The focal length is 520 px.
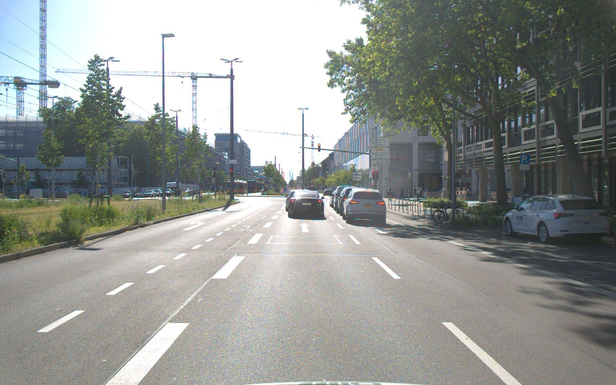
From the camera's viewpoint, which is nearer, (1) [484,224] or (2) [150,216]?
(2) [150,216]

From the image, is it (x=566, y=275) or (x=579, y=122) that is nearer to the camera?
(x=566, y=275)

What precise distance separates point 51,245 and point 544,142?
100 feet

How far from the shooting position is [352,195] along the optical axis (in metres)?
24.7

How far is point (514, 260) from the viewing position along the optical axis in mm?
11906

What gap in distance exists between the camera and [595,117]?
98.3 feet

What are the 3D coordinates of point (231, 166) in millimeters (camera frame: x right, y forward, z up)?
(-8679, 55328, 2385)

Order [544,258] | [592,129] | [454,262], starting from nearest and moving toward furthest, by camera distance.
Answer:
[454,262], [544,258], [592,129]

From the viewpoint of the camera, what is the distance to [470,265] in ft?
35.7

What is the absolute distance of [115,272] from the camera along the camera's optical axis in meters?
9.42

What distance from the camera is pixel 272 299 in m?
7.41

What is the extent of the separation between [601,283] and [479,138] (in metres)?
42.6

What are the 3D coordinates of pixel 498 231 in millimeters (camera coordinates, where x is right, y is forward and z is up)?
(7463, 20855, -1617)

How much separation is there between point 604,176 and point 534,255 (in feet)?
85.3

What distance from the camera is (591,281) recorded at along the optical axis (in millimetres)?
9082

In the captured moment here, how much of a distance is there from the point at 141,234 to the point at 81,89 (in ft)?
21.5

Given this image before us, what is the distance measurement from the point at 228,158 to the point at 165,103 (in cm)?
2950

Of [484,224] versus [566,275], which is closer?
[566,275]

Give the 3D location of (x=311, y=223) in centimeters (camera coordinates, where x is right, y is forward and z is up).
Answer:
(-6, 2356, -148)

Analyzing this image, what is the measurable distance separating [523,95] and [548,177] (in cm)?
1288

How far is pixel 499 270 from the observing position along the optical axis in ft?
33.4

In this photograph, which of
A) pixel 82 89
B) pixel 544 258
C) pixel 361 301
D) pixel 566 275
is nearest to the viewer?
pixel 361 301

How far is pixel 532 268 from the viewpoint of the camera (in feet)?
34.9
